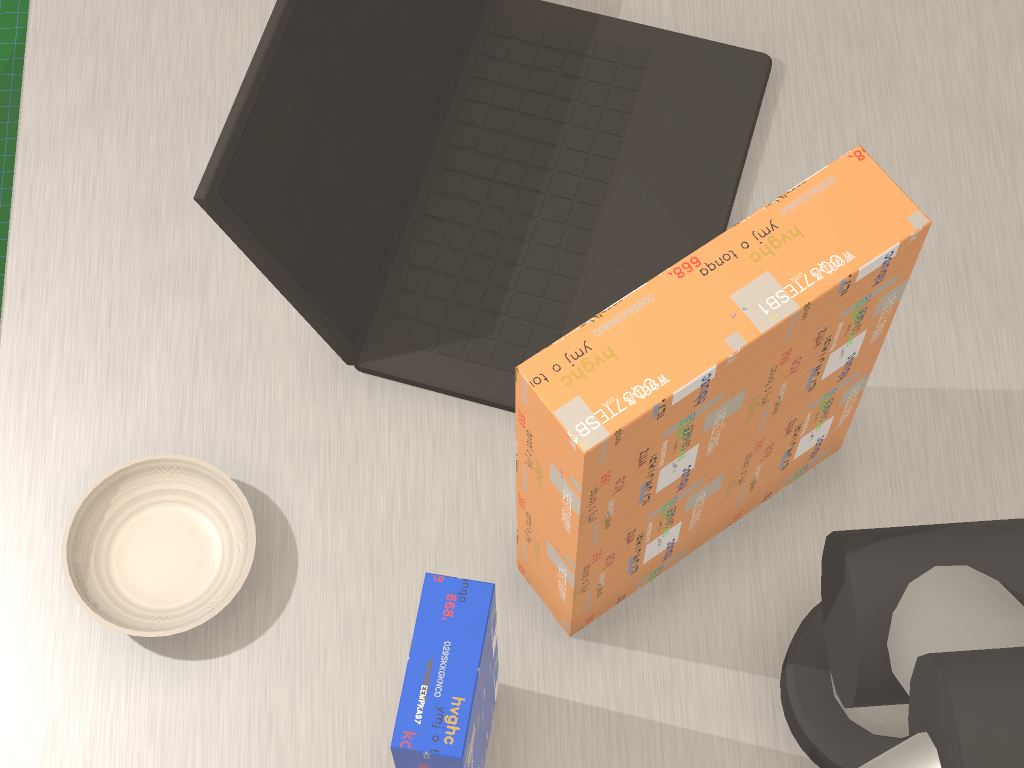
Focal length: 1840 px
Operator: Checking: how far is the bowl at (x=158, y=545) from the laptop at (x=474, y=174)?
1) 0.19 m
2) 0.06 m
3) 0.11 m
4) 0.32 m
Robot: 4
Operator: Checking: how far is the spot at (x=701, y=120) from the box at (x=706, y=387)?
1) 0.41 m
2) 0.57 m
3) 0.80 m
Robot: 1
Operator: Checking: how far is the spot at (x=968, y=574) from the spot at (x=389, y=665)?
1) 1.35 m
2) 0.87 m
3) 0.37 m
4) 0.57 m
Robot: 3
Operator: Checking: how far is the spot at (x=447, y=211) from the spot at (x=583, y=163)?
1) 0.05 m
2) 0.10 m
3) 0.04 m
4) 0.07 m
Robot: 2
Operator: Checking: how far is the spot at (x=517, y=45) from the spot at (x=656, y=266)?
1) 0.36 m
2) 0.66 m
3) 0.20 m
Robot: 3
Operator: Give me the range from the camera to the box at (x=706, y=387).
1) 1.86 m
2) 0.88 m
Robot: 2
